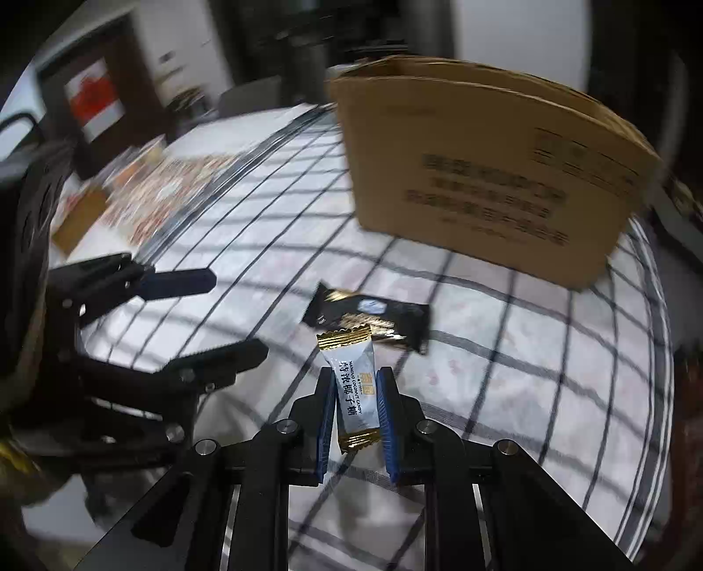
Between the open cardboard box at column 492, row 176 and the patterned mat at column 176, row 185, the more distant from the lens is the patterned mat.
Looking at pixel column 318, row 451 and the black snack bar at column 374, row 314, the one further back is the black snack bar at column 374, row 314.
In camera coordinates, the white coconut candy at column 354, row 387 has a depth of 12 cm.
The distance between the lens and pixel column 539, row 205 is 15 cm.
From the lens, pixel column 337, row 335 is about 13 cm away.
